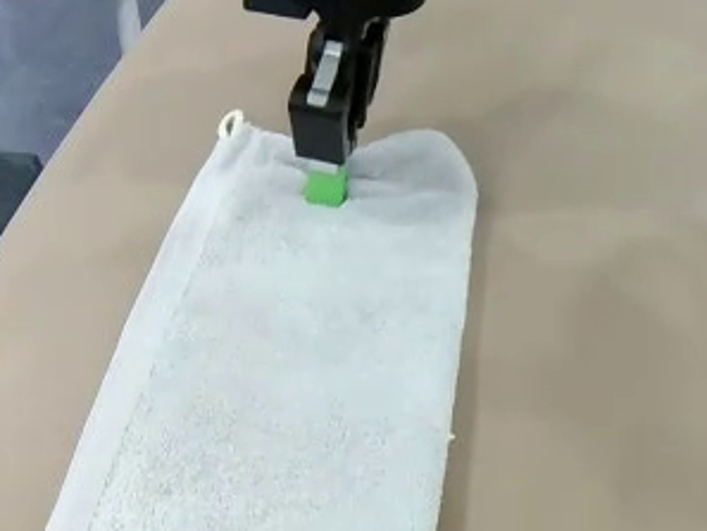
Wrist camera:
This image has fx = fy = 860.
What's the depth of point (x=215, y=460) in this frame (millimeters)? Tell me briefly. The range from the camera to point (x=215, y=460) is 378 millimeters.
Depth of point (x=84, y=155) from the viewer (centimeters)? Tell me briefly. From the viewpoint of this photo, point (x=84, y=155) is 57.0 centimeters away.
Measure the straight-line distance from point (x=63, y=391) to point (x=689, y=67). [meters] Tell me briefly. Point (x=63, y=391) and point (x=689, y=67) sit about 0.512 meters from each other.
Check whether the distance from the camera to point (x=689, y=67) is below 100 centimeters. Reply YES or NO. YES
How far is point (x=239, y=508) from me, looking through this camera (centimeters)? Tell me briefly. Point (x=239, y=508) lies at roughly 35.7 centimeters from the camera.
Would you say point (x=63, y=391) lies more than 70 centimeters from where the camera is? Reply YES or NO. NO
